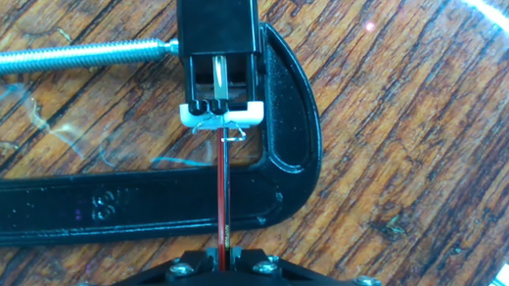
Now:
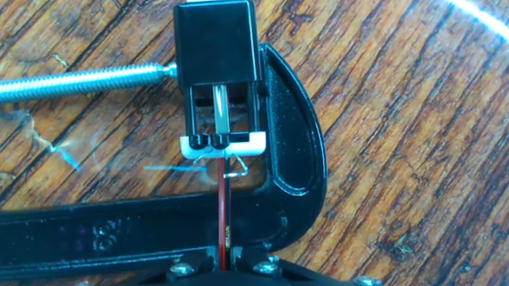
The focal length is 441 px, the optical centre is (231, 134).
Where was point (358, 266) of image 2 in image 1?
[350, 245]
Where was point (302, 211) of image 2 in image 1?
[297, 188]
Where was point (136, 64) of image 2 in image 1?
[138, 39]
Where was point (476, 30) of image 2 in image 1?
[474, 17]
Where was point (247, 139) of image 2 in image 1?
[245, 108]
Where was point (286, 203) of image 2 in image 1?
[281, 179]
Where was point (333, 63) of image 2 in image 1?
[332, 45]
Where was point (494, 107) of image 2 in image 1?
[490, 93]
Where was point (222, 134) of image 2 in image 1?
[221, 100]
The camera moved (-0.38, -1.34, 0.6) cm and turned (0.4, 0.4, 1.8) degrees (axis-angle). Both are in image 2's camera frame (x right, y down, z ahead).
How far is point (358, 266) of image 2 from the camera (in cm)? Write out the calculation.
Same point in image 1: (350, 245)
Lens distortion: small
Corrected for the turn = (350, 245) rotated by (-0.4, -0.4, -1.8) degrees = (350, 244)
Shift in y = 244 − 266 = -22 px
Pixels from centre = 244 − 134 = 110 px
Depth = (focal length × move down − pixels from centre × move ahead) ÷ shift = (441 × (-1.34) − 110 × 0.6) ÷ (-22) = (-590.94 − 66) ÷ (-22) = -656.94 ÷ (-22) = 29.9 cm
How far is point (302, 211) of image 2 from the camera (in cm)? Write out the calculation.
Same point in image 1: (297, 188)
Lens distortion: small
Corrected for the turn = (297, 188) rotated by (-0.4, -0.4, -1.8) degrees = (296, 189)
Shift in y = 189 − 211 = -22 px
Pixels from centre = 189 − 134 = 55 px
Depth = (focal length × move down − pixels from centre × move ahead) ÷ shift = (441 × (-1.34) − 55 × 0.6) ÷ (-22) = (-590.94 − 33) ÷ (-22) = -623.94 ÷ (-22) = 28.4 cm
